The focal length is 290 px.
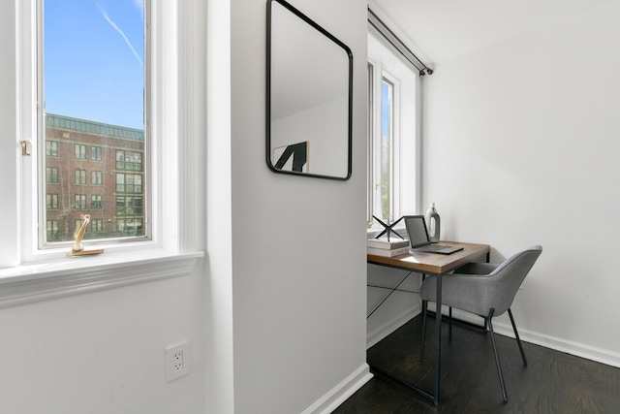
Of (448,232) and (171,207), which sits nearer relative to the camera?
(171,207)

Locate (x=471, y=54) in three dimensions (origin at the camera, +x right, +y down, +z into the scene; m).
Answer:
(1.41, -1.32, 2.50)

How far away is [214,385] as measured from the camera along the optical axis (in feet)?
3.79

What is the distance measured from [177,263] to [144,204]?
0.29 meters

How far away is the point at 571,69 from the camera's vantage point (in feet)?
6.71

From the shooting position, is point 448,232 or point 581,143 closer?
point 581,143

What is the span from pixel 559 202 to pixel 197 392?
259cm

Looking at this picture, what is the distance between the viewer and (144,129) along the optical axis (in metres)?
1.17

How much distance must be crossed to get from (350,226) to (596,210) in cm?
178

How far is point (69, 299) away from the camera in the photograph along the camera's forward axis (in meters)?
0.90

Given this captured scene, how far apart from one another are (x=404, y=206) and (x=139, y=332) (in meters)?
2.39

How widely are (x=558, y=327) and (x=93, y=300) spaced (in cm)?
285

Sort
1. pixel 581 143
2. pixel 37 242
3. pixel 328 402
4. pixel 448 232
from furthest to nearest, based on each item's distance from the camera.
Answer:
pixel 448 232
pixel 581 143
pixel 328 402
pixel 37 242

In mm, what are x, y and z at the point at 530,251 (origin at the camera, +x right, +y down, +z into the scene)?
(1194, 241, 1554)

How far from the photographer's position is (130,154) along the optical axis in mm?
1137

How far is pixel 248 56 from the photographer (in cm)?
111

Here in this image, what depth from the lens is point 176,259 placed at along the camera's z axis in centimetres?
108

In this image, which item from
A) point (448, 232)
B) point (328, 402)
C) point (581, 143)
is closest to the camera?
point (328, 402)

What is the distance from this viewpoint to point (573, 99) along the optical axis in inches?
80.0

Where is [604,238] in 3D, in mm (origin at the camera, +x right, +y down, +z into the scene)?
(1989, 209, 1934)

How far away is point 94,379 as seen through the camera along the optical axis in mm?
938

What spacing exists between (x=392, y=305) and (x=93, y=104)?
2.32m

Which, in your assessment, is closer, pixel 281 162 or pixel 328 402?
pixel 281 162
